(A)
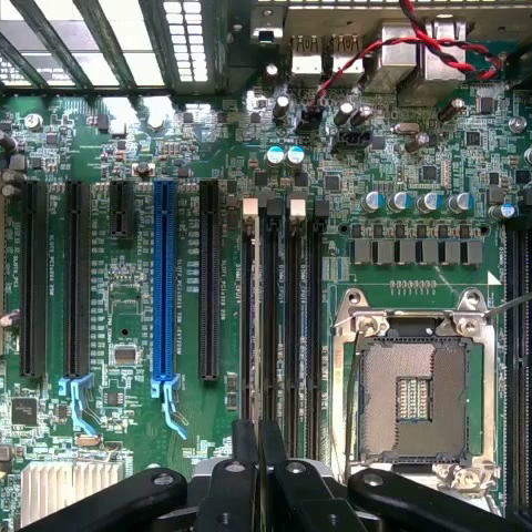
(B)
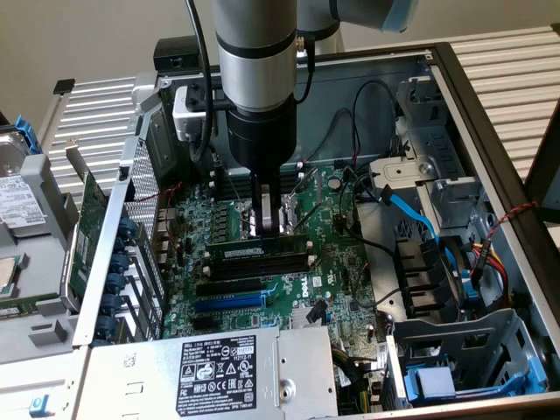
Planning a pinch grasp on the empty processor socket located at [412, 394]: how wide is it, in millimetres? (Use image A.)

49 millimetres.

